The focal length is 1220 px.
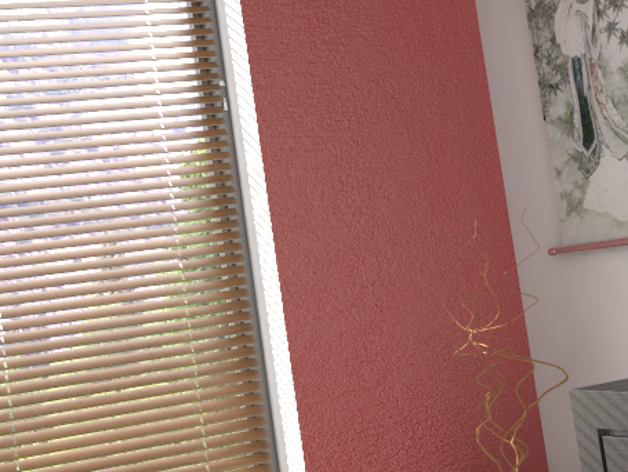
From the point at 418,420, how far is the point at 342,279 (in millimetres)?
479

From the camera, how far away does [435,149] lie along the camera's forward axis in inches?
149

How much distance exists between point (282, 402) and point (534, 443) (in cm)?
81

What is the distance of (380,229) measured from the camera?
3.68 m

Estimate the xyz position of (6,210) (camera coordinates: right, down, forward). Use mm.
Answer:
(-870, -72, 3438)

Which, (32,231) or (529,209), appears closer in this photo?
(32,231)

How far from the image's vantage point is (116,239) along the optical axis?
3.54 m

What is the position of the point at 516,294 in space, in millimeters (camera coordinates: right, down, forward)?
(631, 181, 3846)

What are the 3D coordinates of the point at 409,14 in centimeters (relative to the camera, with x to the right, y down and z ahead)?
(30, -69, 379)

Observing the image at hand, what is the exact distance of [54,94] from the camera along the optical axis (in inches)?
141

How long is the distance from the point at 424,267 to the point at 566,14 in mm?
861

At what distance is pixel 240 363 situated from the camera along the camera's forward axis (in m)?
3.66

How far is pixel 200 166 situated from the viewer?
145 inches

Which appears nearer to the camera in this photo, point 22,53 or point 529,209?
point 22,53

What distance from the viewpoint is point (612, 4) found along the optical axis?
3.25 m

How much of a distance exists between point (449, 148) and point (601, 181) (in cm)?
57

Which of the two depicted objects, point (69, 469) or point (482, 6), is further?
point (482, 6)

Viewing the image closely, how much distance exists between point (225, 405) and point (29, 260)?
72cm

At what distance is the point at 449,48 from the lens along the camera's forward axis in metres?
3.83

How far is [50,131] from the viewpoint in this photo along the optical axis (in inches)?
138

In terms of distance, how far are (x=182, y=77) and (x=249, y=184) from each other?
0.38 metres
